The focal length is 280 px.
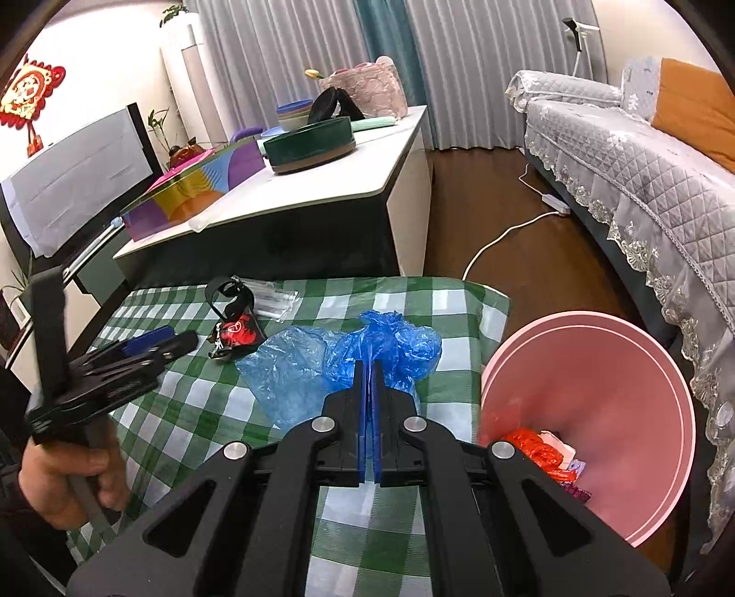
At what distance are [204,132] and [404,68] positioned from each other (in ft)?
4.766

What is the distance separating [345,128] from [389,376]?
0.373 m

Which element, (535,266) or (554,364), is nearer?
(554,364)

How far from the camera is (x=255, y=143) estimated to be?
469 mm

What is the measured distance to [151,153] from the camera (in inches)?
46.77

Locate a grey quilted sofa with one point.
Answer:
[643, 174]

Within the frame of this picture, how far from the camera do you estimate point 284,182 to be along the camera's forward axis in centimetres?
34.5

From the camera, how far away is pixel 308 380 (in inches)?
5.11

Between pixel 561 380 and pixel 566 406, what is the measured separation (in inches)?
2.54

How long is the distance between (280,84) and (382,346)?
2345mm

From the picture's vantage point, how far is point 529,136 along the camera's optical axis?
1077mm

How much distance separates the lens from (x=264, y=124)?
1851 mm

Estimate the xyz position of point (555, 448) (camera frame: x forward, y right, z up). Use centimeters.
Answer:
(28.6, 26.0, -20.4)

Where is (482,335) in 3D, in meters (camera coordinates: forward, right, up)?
(0.248, 0.107, -0.032)

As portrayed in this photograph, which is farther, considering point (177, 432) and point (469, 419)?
point (177, 432)

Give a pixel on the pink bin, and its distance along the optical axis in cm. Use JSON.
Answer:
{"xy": [597, 348], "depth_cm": 24.0}

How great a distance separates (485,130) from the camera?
63.75 inches

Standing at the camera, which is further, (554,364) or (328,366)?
(554,364)

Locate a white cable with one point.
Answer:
(500, 234)

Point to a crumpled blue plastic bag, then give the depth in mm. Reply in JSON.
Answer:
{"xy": [391, 340], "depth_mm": 132}

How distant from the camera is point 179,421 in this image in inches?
8.45
